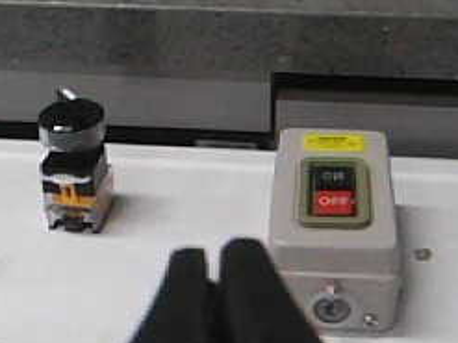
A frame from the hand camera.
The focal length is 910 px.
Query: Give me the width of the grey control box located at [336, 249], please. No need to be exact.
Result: 2 in
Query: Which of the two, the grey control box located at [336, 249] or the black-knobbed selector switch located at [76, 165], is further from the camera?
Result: The black-knobbed selector switch
